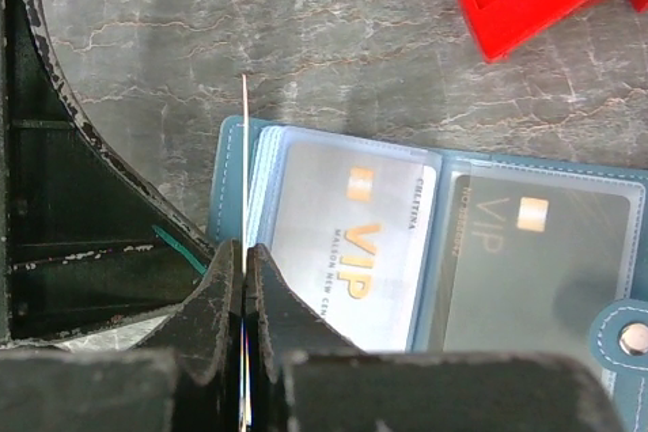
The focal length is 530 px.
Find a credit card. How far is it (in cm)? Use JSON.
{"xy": [355, 207], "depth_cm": 19.3}
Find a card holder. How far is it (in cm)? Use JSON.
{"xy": [621, 212], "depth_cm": 17.9}
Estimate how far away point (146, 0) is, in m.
0.246
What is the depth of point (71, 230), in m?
0.158
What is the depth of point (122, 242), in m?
0.165
